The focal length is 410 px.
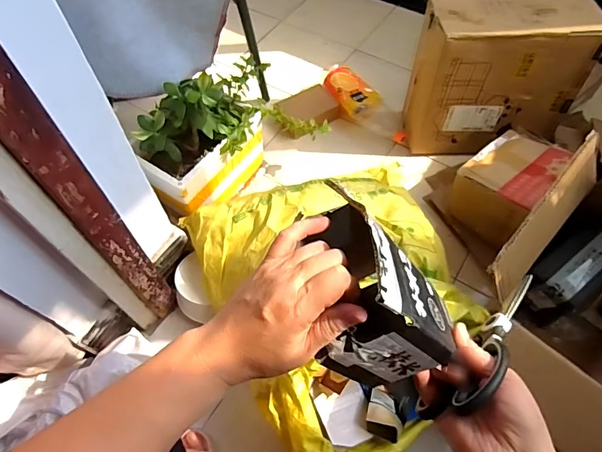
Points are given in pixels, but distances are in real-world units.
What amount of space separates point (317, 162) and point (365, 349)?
0.908 m

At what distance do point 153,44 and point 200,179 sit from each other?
0.914ft

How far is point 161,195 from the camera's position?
0.899 m

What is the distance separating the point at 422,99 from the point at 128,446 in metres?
0.996

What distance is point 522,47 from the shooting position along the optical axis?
0.918m

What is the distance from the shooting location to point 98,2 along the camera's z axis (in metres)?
0.665

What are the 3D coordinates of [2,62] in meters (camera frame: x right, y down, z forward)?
(-0.282, -0.155, 0.382)

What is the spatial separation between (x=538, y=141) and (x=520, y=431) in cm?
87.7

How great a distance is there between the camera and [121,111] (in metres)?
1.229

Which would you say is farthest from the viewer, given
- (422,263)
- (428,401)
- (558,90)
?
(558,90)

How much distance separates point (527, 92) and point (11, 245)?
1087 millimetres

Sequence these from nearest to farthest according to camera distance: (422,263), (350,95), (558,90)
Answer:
(422,263), (558,90), (350,95)

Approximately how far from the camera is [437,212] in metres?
1.049

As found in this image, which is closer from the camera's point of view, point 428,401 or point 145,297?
point 428,401

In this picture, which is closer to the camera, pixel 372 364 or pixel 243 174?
pixel 372 364

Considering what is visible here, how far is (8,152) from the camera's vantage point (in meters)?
0.431

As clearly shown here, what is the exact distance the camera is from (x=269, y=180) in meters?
1.108

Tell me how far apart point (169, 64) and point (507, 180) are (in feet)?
2.459

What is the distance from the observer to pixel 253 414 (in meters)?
0.804

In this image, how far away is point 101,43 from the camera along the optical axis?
698mm

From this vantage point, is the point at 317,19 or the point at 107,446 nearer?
the point at 107,446

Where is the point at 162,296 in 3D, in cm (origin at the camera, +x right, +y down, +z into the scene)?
(-28.8, 14.6, 84.8)

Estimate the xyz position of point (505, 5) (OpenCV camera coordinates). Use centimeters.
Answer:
(46.0, -49.7, 95.2)
